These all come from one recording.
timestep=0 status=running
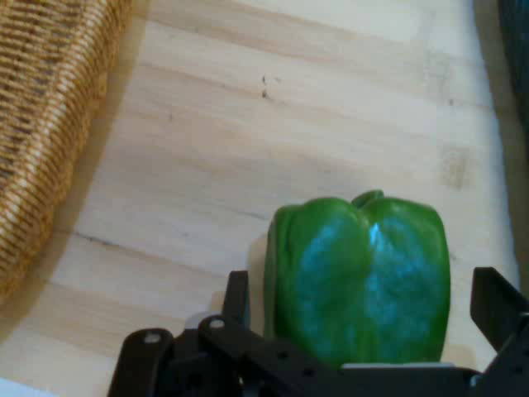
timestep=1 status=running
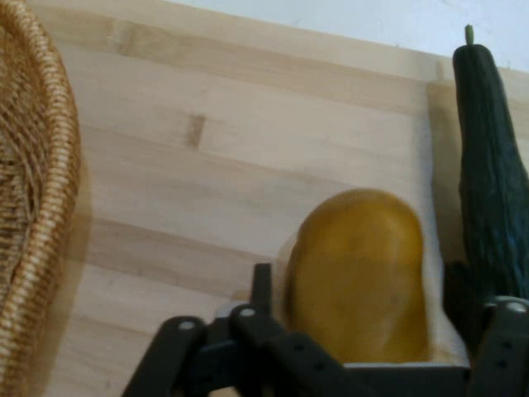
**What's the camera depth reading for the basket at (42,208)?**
The basket at (42,208) sits about 18.0 cm away.

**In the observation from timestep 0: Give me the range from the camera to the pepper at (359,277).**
It's roughly 17.8 cm from the lens.

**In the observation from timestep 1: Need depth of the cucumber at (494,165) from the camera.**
20.4 cm from the camera.

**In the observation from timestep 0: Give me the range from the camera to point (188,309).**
22.0 cm from the camera.

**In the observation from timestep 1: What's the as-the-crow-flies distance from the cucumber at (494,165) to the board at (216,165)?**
Close to 13.0 cm.

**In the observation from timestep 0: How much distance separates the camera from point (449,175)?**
It's 23.9 cm away.

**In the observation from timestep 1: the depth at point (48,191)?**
Estimated at 18.3 cm.

